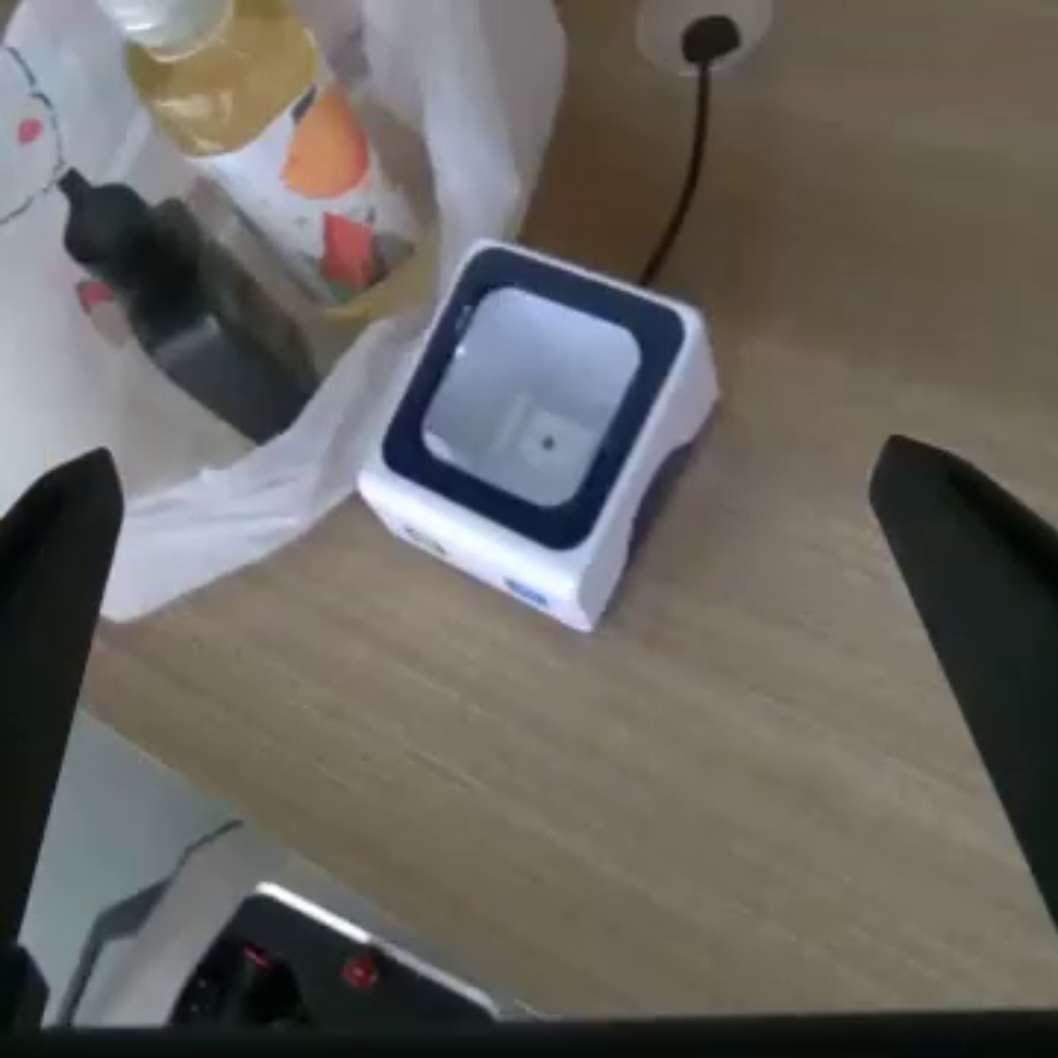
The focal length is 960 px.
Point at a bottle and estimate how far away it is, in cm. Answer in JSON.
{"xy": [227, 72], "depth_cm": 31.6}
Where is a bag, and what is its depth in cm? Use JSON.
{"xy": [39, 383], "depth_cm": 41.8}
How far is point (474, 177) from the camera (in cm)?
39.3
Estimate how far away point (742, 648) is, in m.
0.343
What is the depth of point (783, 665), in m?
0.337
